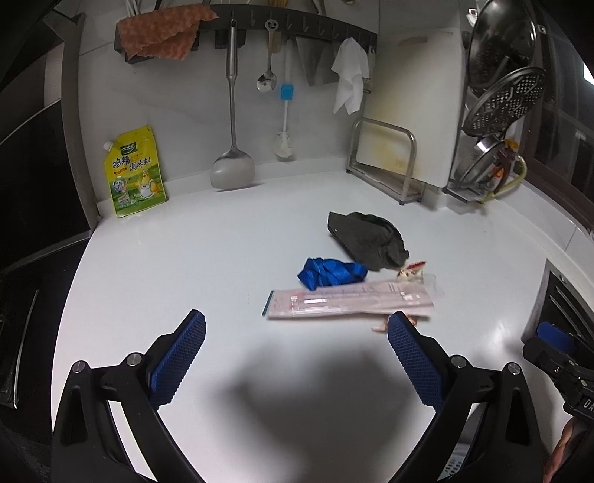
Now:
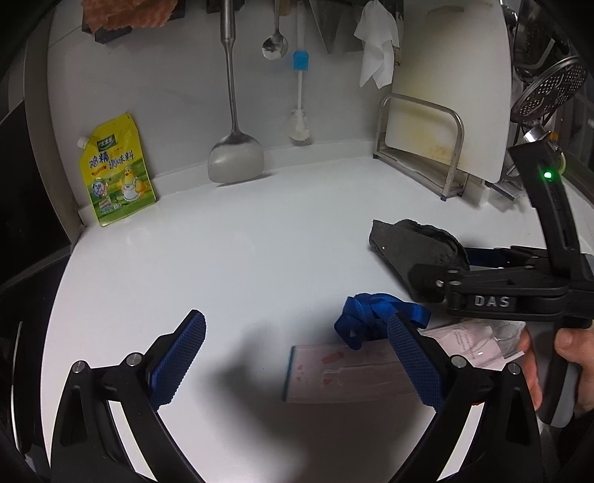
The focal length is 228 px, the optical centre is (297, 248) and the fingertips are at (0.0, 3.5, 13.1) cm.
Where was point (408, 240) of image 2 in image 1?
[353, 223]
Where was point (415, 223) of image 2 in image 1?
[361, 214]
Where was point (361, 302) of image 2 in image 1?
[317, 262]
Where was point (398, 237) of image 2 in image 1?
[346, 222]
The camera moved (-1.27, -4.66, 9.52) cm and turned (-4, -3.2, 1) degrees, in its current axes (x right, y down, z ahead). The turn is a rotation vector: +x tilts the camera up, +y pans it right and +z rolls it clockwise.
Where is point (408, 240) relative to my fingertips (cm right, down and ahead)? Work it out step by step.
Same point in image 1: (353, 223)
Lens distortion: too large to triangulate
Depth ≈ 19.5 cm
Right of the camera ≈ 10.4 cm
Down from the camera ≈ -0.7 cm
Offset = (right, down, depth) − fingertips = (10.4, -0.7, 19.5) − (0.0, 3.5, 13.1) = (10.4, -4.2, 6.4) cm
Between the fingers? no
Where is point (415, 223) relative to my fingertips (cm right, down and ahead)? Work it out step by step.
Same point in image 1: (361, 214)
Lens distortion: too large to triangulate
Depth ≈ 21.0 cm
Right of the camera ≈ 12.1 cm
Down from the camera ≈ -2.6 cm
Offset = (right, down, depth) − fingertips = (12.1, -2.6, 21.0) − (0.0, 3.5, 13.1) = (12.1, -6.1, 7.9) cm
Between the fingers? no
